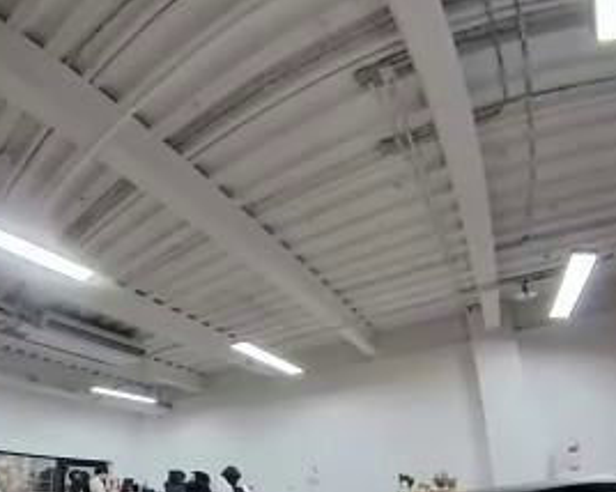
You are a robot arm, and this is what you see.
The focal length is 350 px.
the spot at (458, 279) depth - 330.7 cm
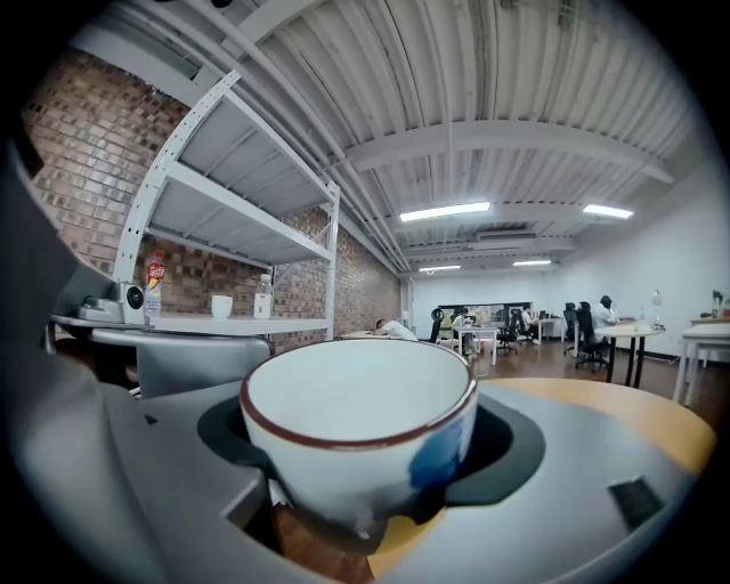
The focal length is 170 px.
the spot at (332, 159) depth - 135.0 cm
